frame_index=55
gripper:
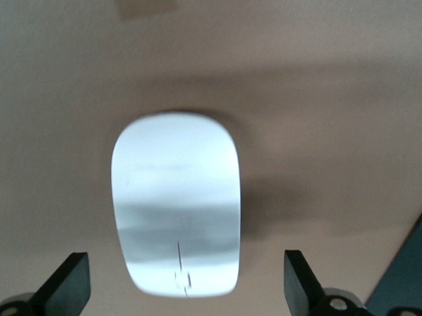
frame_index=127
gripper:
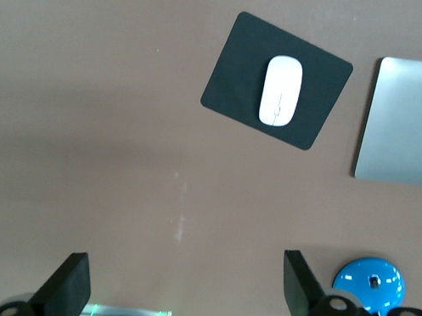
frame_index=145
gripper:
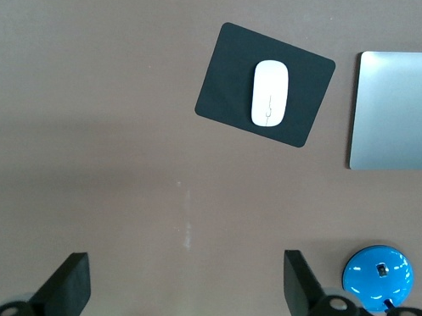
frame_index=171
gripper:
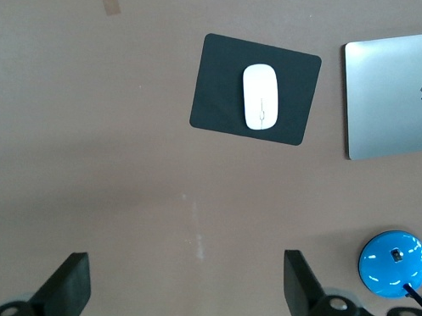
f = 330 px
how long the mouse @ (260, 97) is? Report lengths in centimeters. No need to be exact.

11 cm

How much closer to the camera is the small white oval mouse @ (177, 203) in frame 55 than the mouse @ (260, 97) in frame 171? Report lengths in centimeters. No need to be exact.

42 cm

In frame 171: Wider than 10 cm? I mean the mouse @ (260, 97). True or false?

false

